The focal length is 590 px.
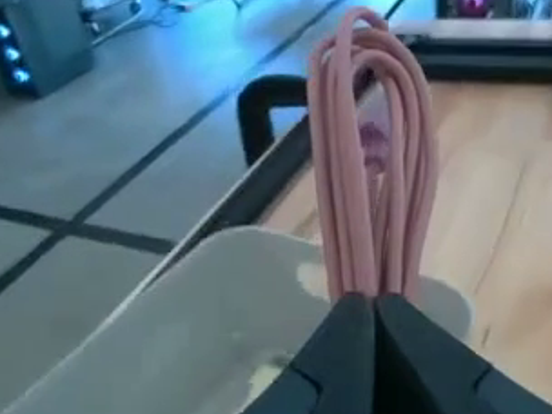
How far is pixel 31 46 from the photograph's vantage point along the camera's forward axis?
3433mm

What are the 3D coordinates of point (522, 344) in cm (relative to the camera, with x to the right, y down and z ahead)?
(13.3, 7.4, 30.7)

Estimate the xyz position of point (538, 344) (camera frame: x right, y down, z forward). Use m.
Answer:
(0.141, 0.074, 0.304)

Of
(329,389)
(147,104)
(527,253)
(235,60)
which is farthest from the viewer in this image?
(235,60)

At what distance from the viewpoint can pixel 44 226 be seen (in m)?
2.317

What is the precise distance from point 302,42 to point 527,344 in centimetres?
341.2

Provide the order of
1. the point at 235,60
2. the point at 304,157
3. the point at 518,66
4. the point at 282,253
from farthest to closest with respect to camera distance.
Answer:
the point at 235,60
the point at 518,66
the point at 304,157
the point at 282,253

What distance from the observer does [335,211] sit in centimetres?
11.5

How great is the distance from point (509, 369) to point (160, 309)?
0.179 m

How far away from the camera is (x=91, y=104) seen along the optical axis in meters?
3.324

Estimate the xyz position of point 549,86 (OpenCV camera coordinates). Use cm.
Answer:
(26.6, -11.7, 55.3)

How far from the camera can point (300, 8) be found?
4.158 metres

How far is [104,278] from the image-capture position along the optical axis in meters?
1.958

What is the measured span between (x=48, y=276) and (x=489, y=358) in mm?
1938

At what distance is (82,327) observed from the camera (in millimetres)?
1777

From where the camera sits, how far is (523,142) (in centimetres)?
47.7

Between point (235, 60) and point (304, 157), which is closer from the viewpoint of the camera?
point (304, 157)

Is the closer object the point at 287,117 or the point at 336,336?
the point at 336,336

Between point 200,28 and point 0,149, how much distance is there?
171.1 cm

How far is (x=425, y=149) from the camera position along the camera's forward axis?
4.82 inches

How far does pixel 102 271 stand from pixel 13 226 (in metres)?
0.580

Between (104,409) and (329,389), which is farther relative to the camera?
(104,409)

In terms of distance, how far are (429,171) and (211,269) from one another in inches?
7.57
